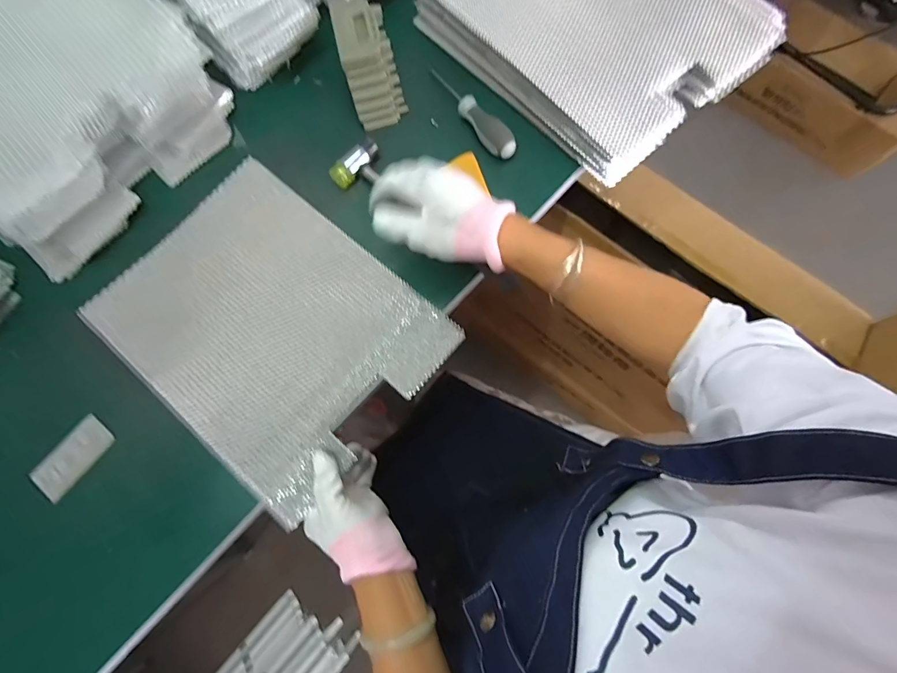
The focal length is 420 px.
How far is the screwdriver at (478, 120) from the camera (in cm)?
49.0
